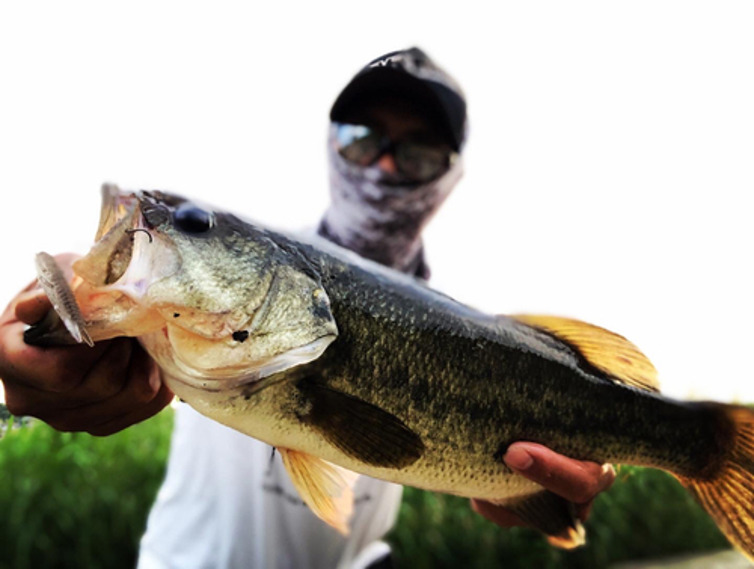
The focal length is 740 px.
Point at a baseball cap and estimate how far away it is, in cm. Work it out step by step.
Location: (409, 86)
Edge pixels: (355, 76), (465, 103)
Size in pixels = sqrt((465 - 355)**2 + (103 - 76)**2) = 113 px
True size ~ 15.2 cm
Distance from the camera = focal length * true size / size in pixels = 740 * 15.2 / 113 = 99.5 cm
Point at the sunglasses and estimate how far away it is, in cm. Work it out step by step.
Location: (401, 151)
Edge pixels: (335, 138), (451, 163)
Size in pixels = sqrt((451 - 335)**2 + (163 - 138)**2) = 119 px
True size ~ 16.0 cm
Distance from the camera = focal length * true size / size in pixels = 740 * 16.0 / 119 = 99.5 cm
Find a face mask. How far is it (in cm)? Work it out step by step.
Location: (382, 210)
Edge pixels: (331, 187), (422, 227)
Size in pixels = sqrt((422 - 331)**2 + (227 - 187)**2) = 99 px
True size ~ 13.3 cm
Distance from the camera = focal length * true size / size in pixels = 740 * 13.3 / 99 = 99.4 cm
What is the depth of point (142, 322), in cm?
50.6
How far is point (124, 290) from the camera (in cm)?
49.4
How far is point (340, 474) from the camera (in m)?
0.59
